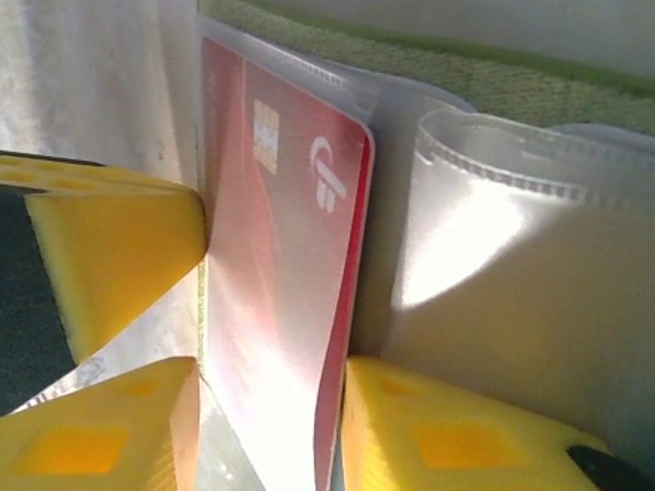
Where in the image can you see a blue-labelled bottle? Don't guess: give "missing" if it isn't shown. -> missing
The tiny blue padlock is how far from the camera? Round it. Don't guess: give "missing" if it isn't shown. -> missing
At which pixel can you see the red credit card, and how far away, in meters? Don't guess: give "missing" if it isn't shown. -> (288, 234), 0.10 meters
